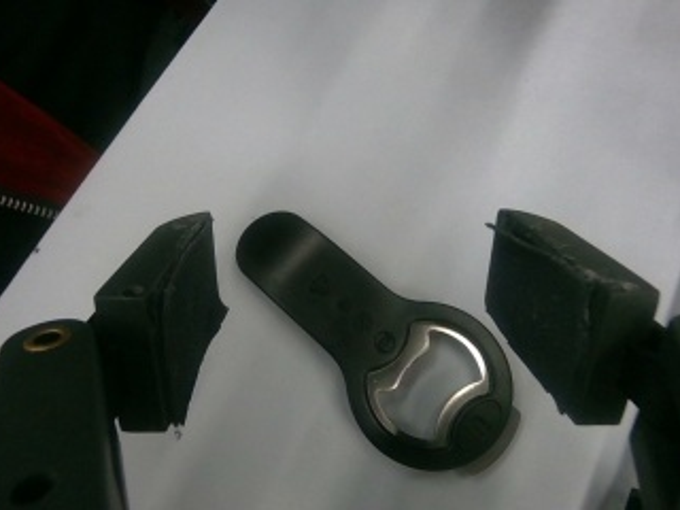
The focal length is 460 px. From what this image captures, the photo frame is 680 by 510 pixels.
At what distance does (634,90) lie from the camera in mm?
166

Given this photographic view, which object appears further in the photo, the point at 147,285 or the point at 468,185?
the point at 468,185

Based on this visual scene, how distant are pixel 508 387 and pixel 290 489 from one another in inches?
2.69

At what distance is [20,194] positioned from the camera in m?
0.20

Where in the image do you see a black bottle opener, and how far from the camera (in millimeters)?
(381, 353), 133 millimeters

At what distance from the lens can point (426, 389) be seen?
0.14 meters

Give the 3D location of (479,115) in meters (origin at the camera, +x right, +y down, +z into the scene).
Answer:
(0.050, -0.050, 0.168)

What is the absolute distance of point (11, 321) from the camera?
154mm

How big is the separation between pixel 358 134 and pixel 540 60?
0.07 metres

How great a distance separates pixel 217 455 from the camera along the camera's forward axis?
13.6 cm

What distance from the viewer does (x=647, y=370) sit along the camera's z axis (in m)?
0.07

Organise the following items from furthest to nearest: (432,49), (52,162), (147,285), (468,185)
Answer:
(52,162) > (432,49) > (468,185) > (147,285)

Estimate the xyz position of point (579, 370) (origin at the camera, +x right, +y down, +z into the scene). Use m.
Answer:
(0.039, 0.019, 0.078)

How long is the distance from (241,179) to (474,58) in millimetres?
99

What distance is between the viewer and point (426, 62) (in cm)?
17.7

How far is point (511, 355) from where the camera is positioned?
13.8 centimetres

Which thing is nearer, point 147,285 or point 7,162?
point 147,285

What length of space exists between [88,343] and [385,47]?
158 millimetres
